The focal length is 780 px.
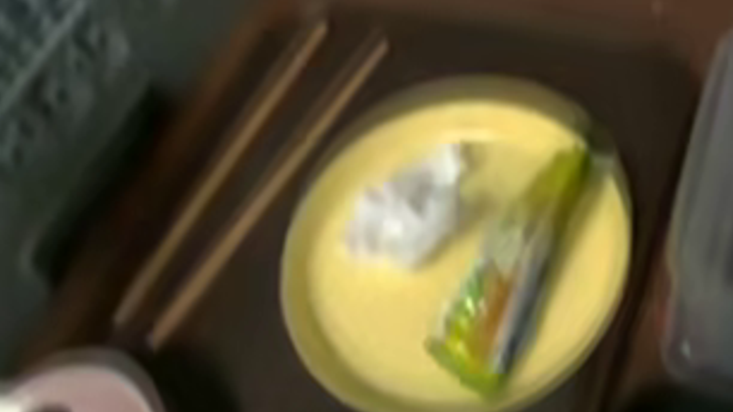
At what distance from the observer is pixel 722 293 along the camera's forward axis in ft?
0.908

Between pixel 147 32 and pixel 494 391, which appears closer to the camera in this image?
pixel 494 391

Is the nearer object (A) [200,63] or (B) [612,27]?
(B) [612,27]

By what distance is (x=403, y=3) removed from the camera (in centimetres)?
54.2

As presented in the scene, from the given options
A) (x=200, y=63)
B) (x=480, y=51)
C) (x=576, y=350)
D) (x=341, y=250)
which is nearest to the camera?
(x=576, y=350)

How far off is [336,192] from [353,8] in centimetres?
16.2

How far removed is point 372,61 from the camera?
518 mm

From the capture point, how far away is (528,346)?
37.8 centimetres

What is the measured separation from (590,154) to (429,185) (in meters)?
0.092

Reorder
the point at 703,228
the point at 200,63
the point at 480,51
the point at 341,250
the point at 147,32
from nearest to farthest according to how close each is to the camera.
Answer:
the point at 703,228
the point at 341,250
the point at 480,51
the point at 147,32
the point at 200,63

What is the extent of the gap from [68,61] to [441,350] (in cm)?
29.2

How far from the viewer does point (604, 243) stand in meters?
0.382

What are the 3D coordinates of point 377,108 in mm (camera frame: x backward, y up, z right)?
(-496, 62, 8)

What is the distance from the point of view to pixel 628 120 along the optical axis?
425mm

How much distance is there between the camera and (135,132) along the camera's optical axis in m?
0.545

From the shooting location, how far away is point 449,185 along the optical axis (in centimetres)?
43.7

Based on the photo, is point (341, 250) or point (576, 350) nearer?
point (576, 350)

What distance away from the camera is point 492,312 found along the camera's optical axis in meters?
0.385

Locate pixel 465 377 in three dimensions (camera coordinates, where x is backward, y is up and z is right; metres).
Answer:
(-0.378, -0.083, 0.049)

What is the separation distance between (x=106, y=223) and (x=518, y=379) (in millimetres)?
298

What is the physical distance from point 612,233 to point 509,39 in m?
0.162

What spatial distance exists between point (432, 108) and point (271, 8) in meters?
0.194

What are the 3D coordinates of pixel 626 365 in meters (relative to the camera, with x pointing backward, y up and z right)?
(-0.358, -0.075, 0.123)
